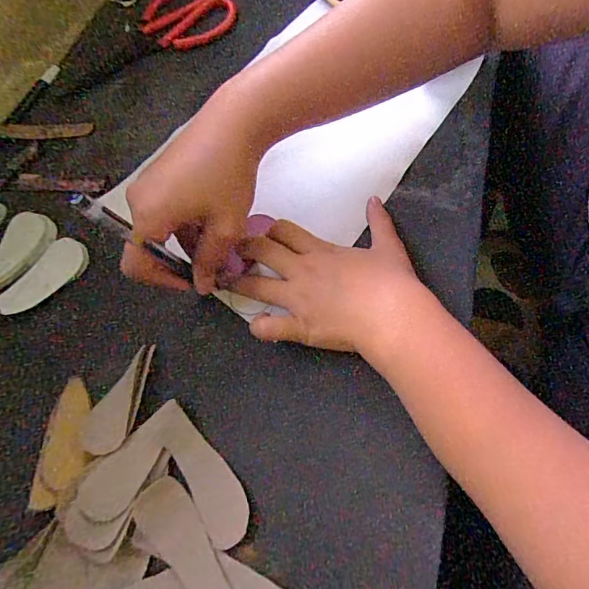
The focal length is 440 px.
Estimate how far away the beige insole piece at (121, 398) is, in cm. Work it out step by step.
Opposite edges: (154, 346), (84, 451)
Physical span ≈ 8.4 cm
Span in the image = √((154 − 84)² + (451 − 346)²) = 126 px
Distance = focal length × physical span ÷ span in the image = 440 × 8.4 ÷ 126 = 29.3 cm
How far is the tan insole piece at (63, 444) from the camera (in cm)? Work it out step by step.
Opposite edges: (79, 377), (44, 511)
Physical span ≈ 8.9 cm
Span in the image = √((79 − 44)² + (511 − 377)²) = 138 px
Distance = focal length × physical span ÷ span in the image = 440 × 8.9 ÷ 138 = 28.4 cm
